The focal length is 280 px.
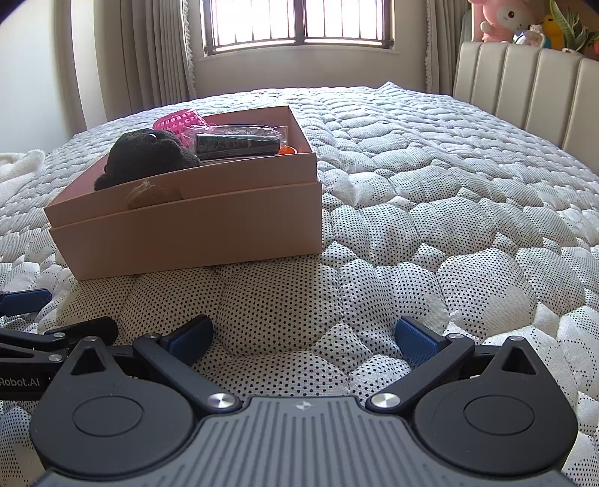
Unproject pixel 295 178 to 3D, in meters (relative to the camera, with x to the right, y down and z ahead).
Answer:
(-0.004, -0.040, 0.147)

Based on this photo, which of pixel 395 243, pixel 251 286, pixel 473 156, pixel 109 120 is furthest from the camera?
pixel 109 120

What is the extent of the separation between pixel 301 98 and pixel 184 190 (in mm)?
740

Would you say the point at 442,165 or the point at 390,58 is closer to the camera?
the point at 442,165

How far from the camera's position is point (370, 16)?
1.460 m

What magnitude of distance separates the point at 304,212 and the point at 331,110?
0.532m

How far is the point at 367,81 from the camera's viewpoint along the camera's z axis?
1717mm

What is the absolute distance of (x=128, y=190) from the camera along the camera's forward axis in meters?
0.132

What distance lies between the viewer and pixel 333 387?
0.320 ft

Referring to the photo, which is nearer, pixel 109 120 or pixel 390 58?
pixel 109 120

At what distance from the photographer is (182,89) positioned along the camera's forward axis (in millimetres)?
1582

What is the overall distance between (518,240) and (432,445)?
0.217m

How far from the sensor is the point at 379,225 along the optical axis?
0.685 ft

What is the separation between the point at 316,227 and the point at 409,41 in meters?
2.154

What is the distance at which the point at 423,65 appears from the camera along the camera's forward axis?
1.595 meters

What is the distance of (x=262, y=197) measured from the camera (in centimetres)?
14.9

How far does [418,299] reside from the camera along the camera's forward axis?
149mm

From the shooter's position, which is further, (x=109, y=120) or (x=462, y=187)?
(x=109, y=120)

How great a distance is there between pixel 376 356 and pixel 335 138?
363mm

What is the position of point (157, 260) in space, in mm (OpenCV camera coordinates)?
(-94, 5, 163)

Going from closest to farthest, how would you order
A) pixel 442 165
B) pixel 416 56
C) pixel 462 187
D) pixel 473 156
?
pixel 462 187, pixel 442 165, pixel 473 156, pixel 416 56

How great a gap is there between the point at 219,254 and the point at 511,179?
37.2cm

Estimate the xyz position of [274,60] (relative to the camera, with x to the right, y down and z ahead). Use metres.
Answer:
(-0.204, -1.349, 1.619)
